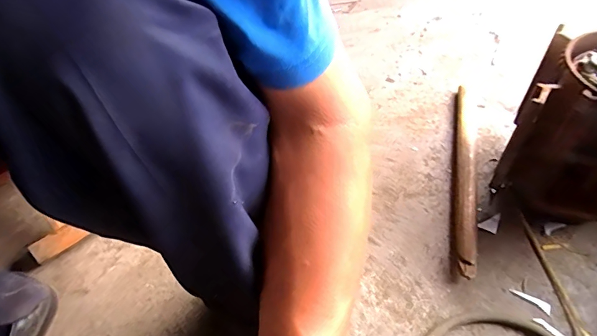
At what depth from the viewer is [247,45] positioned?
21.6 cm

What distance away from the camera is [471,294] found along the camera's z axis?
0.57 metres

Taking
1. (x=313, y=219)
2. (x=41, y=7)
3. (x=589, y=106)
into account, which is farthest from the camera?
(x=589, y=106)

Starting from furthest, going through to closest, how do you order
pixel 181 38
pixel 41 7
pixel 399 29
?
pixel 399 29 → pixel 181 38 → pixel 41 7

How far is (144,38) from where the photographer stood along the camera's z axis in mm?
178

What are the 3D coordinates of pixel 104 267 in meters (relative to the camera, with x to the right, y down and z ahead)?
(-0.289, 0.148, 0.612)

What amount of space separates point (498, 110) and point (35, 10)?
2.607 feet

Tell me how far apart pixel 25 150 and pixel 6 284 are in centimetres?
40.5

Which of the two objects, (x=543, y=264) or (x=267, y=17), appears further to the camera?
(x=543, y=264)

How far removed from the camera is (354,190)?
0.28m

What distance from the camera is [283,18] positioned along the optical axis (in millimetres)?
217

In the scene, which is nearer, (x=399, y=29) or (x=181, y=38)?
(x=181, y=38)

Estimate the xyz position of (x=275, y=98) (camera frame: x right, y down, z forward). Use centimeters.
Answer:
(-1.5, -4.7, 27.7)

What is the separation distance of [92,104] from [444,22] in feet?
3.30

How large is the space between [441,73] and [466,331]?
52.7 cm

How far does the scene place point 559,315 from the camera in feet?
1.77

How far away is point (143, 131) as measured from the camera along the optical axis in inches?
7.59

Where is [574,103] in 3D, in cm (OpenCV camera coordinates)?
(33.7, -7.9, 50.2)

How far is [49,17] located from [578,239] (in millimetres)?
703

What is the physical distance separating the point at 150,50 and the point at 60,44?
1.35 inches

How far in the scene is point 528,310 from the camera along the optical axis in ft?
1.81

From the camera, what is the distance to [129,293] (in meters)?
0.58

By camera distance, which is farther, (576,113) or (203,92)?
(576,113)
